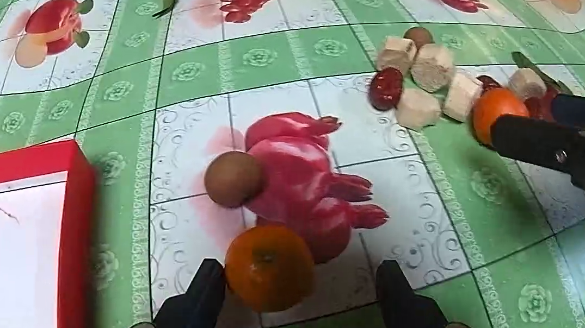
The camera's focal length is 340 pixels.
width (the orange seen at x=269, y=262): 30 mm
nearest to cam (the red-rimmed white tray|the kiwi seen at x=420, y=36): The red-rimmed white tray
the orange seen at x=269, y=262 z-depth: 106 mm
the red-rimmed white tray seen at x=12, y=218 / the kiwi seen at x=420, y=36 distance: 271 mm
